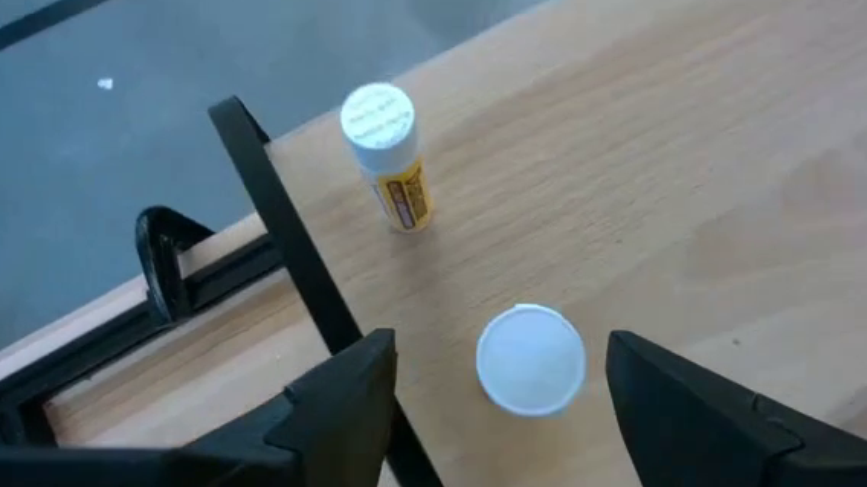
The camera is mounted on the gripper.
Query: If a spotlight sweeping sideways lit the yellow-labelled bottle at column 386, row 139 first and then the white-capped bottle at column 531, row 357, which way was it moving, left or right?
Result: right
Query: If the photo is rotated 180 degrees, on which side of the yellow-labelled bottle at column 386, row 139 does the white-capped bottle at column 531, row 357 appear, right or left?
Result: left
